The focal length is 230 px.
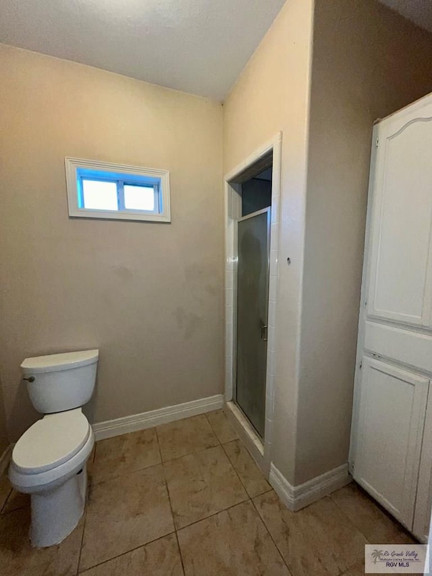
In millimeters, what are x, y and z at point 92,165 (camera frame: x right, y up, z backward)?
(-835, 833, -1583)

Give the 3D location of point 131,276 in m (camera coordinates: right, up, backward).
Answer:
(-0.64, 0.09, -1.77)

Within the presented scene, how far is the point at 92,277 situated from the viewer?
1.67 meters

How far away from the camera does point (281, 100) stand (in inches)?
47.9

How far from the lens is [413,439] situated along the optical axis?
3.56 feet

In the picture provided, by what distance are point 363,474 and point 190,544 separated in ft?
3.28

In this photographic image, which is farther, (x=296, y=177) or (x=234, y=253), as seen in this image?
(x=234, y=253)

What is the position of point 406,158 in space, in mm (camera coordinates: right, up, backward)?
(870, 591, -1065)

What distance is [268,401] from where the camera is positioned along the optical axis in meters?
1.44

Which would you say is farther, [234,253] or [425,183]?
[234,253]

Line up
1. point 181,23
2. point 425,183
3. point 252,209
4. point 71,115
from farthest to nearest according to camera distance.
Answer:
point 252,209 → point 71,115 → point 181,23 → point 425,183

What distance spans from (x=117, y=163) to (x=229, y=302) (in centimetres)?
132

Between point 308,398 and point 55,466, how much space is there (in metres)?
1.27

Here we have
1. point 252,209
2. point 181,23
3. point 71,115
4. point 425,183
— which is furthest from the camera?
point 252,209

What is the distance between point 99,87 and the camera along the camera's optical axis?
1.56 m

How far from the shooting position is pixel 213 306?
2.04 m

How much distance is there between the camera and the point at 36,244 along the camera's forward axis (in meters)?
1.52

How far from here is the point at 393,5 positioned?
1160 mm

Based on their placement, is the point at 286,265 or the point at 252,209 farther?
the point at 252,209

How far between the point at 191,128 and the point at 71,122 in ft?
2.67

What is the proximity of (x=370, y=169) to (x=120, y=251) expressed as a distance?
1.63 m

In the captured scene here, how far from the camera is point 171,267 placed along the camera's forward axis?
6.13ft

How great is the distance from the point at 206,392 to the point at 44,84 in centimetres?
250
